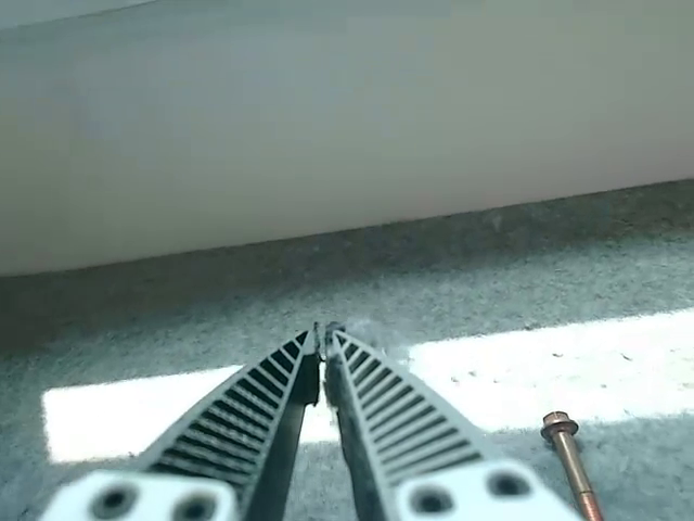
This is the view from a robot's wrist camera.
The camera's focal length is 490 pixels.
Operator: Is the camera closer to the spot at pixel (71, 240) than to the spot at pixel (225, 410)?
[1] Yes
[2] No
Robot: 2
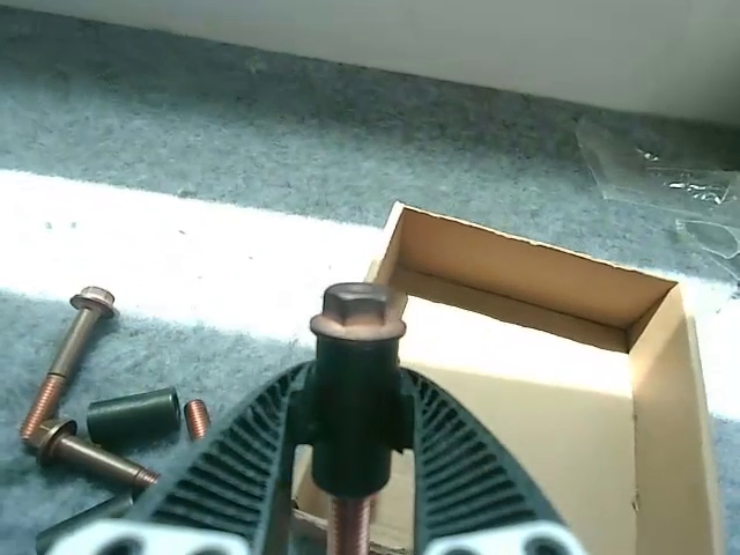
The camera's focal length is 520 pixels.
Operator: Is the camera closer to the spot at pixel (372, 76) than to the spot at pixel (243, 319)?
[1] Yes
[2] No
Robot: 2
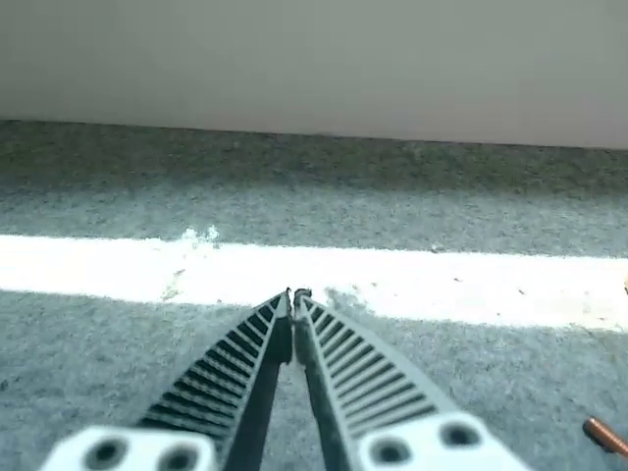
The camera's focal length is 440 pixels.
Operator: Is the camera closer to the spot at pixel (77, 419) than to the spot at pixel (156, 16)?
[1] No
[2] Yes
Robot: 2
